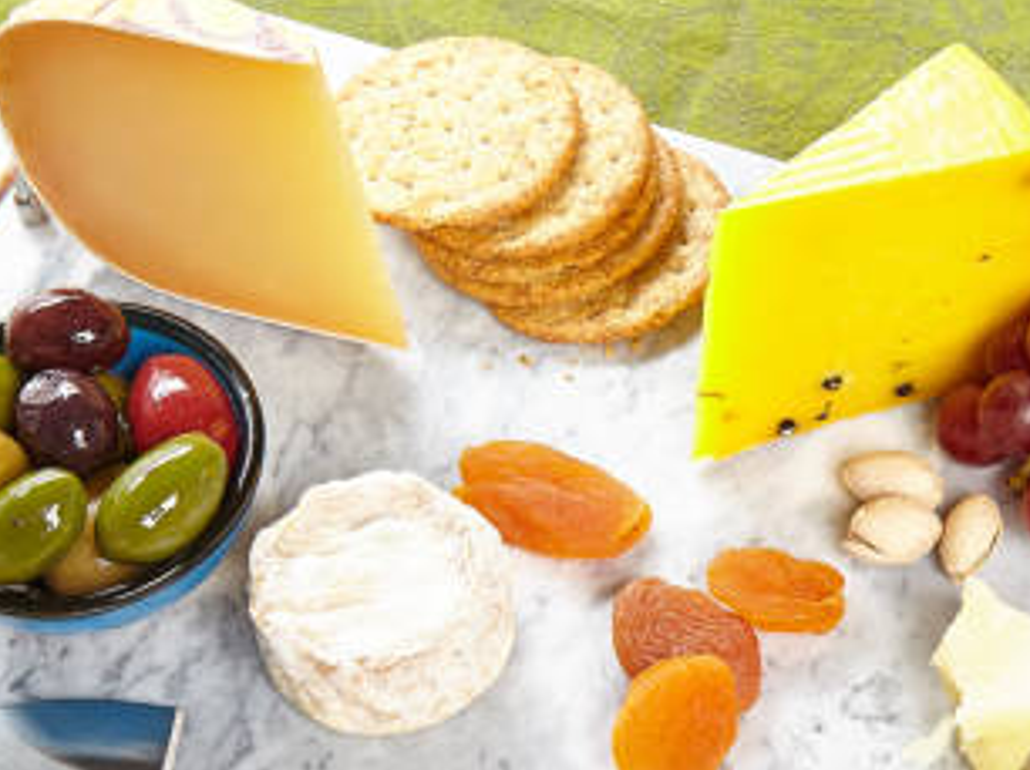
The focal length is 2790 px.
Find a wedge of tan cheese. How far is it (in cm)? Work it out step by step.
Location: (193, 146)
Edges: (25, 5), (405, 337)
Size in pixels = sqrt((405 - 25)^2 + (337 - 5)^2) = 505 px
Actual size ≈ 11.4 cm
Depth = focal length * actual size / size in pixels = 2790 * 11.4 / 505 = 63.0 cm
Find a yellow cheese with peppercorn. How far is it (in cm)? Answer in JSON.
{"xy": [880, 257], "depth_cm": 61.7}
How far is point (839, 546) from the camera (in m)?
0.667
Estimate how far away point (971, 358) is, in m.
0.663
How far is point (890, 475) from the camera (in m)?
0.659
